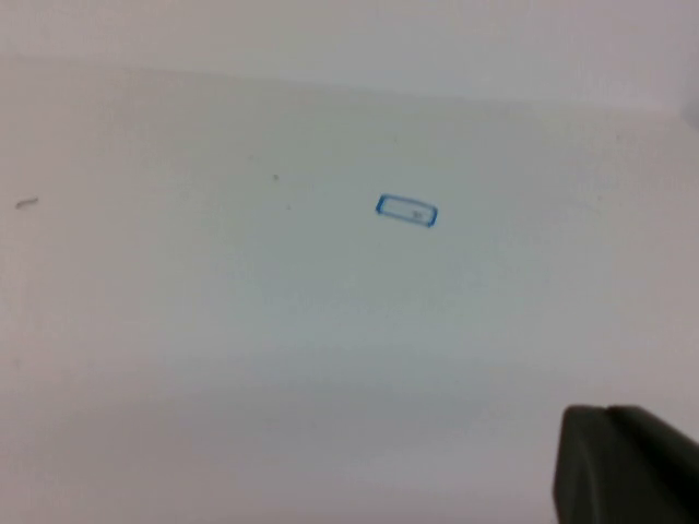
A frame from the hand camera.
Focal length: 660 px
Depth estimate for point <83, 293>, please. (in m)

0.331 m.

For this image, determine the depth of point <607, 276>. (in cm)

40.2 cm.

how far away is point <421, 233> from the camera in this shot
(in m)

0.408 m.

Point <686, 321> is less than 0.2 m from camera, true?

Nope.

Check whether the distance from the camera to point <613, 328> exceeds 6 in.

Yep.

